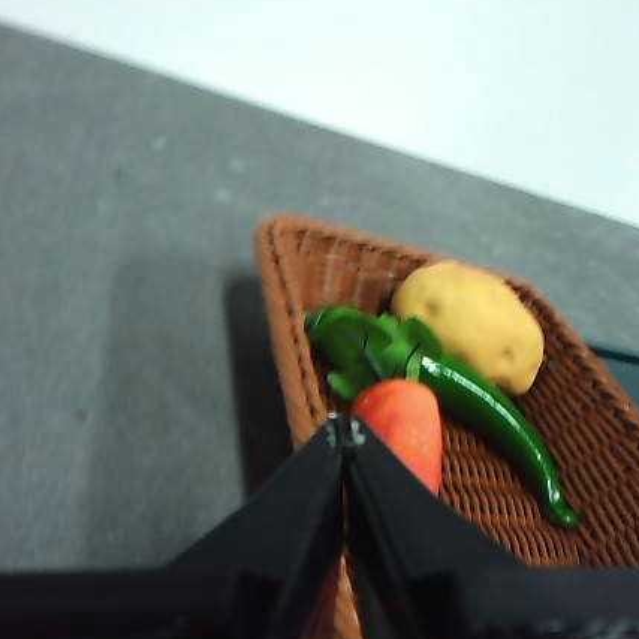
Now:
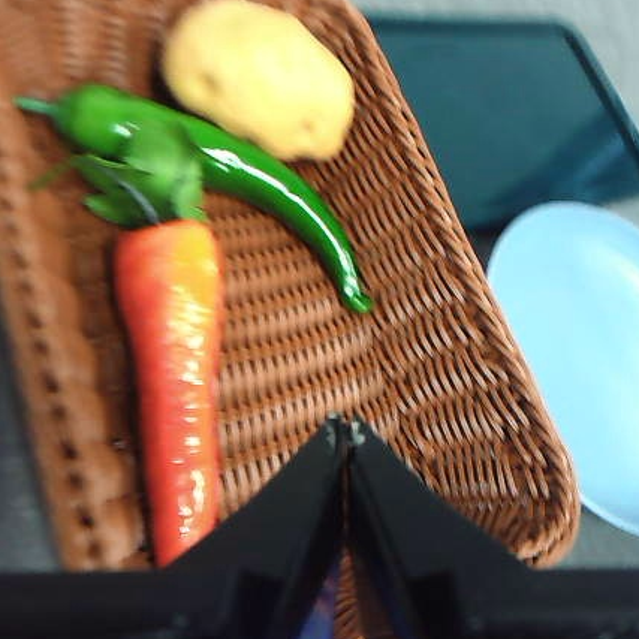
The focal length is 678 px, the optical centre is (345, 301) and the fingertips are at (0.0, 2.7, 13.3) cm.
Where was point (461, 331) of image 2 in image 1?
out of view
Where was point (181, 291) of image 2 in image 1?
[408, 425]
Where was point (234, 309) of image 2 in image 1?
[443, 490]
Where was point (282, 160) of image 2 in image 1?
[486, 379]
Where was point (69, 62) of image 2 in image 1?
[323, 296]
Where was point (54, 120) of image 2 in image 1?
[311, 322]
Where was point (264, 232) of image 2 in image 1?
[471, 446]
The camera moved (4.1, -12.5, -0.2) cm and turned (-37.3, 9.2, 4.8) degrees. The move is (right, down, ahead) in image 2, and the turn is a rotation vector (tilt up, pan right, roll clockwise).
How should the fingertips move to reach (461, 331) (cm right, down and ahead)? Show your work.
Same point in image 1: out of view, so can't triangulate
Depth by eye ≈ 31.0 cm
Right of the camera = (x - centre x) × depth / focal length = (461 - 345) × 31.0 / 678 = 5.3 cm
Down from the camera = (y - centre y) × depth / focal length = (331 - 301) × 31.0 / 678 = 1.4 cm
From the fingertips = (right, down, depth) - fingertips = (5.3, 1.4, 31.0) - (0.0, 2.7, 13.3) = (5.3, -1.3, 17.7) cm
Is that point where the fingertips would close? no
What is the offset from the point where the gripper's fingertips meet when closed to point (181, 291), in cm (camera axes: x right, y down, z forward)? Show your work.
Same point in image 1: (408, 425)
Lens distortion: small
Corrected for the turn = (408, 425) rotated by (37.3, -9.2, -4.8) degrees = (286, -45)
Disparity in y = -45 - 291 = -336 px
Pixels from centre = -45 - 301 = -346 px
Depth = (focal length × move down - pixels from centre × move ahead) / disparity = (678 × (-12.5) - (-346) × (-0.2)) / (-336) = (-8475 - 69.2) / (-336) = -8544.2 / (-336) = 25.4 cm
Right of the camera = (x - centre x) × depth / focal length = (181 - 345) × 25.4 / 678 = -6.1 cm
Down from the camera = (y - centre y) × depth / focal length = (291 - 301) × 25.4 / 678 = -0.4 cm
From the fingertips = (right, down, depth) - fingertips = (-6.1, -0.4, 25.4) - (0.0, 2.7, 13.3) = (-6.1, -3.1, 12.1) cm
Is that point where the fingertips would close? no
